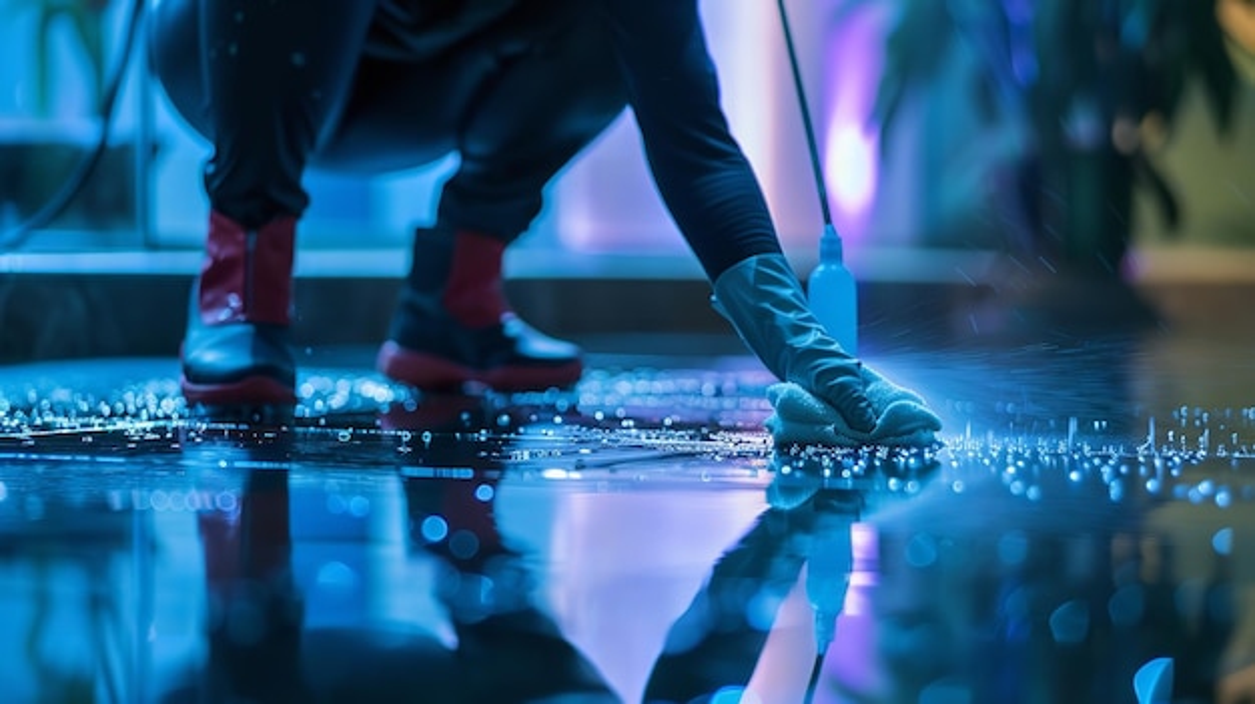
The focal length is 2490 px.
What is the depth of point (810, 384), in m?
2.73
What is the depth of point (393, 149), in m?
3.53
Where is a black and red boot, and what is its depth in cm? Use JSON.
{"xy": [468, 323], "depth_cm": 361.7}
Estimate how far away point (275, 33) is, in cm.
311.1
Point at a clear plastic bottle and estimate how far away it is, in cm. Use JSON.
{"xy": [834, 293], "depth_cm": 288.2}
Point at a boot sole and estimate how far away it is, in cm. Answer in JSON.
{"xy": [464, 376], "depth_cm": 360.9}
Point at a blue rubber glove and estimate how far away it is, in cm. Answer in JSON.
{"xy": [790, 335], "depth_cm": 276.6}
